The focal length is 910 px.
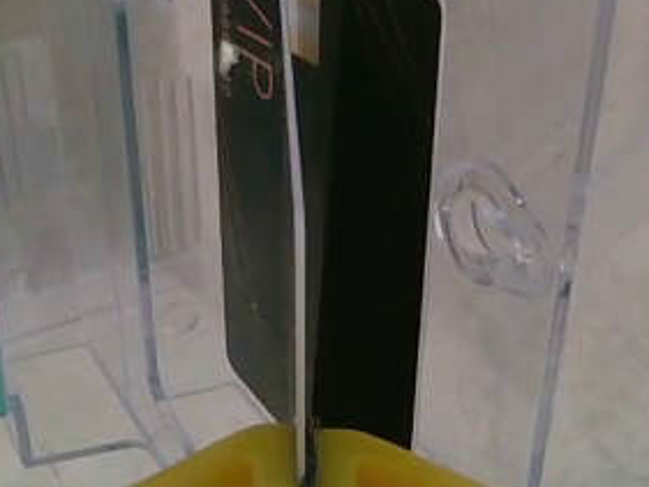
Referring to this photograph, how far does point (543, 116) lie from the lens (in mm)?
235

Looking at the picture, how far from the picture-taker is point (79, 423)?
0.227 m

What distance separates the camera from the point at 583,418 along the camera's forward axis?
305 millimetres

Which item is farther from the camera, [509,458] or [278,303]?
[509,458]

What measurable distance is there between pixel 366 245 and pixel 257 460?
3.6 centimetres

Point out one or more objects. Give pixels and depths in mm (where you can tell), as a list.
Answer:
- clear tray [585, 45]
- dark card [386, 206]: 110 mm
- thin pale credit card [296, 255]

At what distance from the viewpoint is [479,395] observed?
11.01 inches

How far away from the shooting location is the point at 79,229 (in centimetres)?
19.9

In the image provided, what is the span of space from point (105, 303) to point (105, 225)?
0.069ft

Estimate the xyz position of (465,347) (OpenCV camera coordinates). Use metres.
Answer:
(0.040, 0.029, 0.267)

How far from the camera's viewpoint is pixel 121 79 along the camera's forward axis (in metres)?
0.185

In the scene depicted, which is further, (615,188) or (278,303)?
(615,188)

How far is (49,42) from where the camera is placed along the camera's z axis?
0.574 feet

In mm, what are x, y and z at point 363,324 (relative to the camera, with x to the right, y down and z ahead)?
(5, 10, 116)

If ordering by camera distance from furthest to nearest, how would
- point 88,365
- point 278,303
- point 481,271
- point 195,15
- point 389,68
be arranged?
1. point 481,271
2. point 88,365
3. point 195,15
4. point 278,303
5. point 389,68

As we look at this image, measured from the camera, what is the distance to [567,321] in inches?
10.96

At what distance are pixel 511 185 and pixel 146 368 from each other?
0.105m

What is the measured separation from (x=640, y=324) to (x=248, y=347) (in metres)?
0.180
